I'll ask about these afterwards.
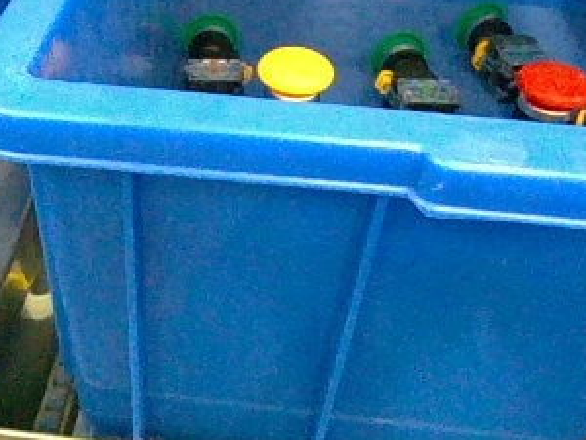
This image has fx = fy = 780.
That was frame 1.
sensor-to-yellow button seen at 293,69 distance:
46.1 cm
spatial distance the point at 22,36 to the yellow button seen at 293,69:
26.3 cm
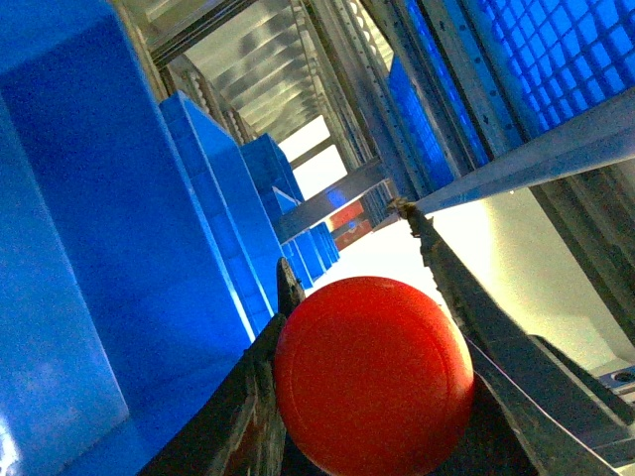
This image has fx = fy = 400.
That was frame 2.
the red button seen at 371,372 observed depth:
6.9 cm
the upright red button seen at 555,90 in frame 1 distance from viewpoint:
49.8 cm
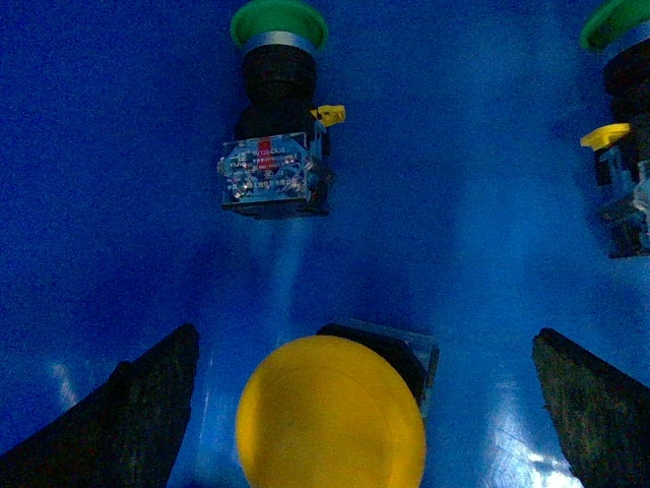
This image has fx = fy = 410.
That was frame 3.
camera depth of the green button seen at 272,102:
15.1 cm
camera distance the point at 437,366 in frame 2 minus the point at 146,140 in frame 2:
-40.2 cm
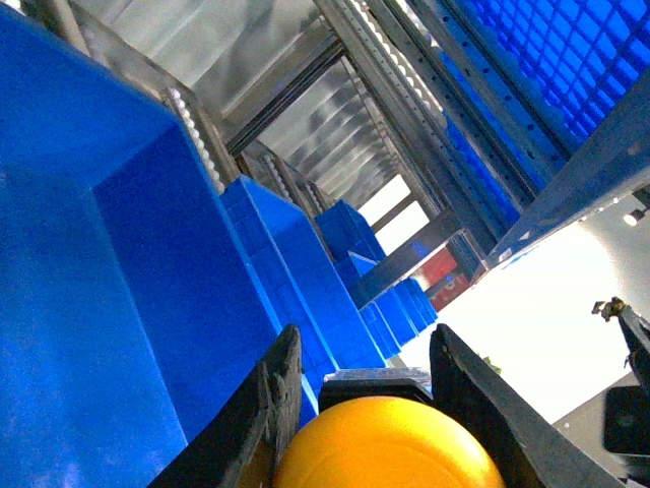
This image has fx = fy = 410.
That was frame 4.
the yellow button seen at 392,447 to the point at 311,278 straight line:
90.6 cm
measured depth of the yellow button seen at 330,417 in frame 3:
7.6 cm
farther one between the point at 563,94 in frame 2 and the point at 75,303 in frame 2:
The point at 75,303 in frame 2
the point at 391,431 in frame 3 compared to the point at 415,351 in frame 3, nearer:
The point at 391,431 in frame 3
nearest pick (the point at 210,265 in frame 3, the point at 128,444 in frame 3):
The point at 128,444 in frame 3
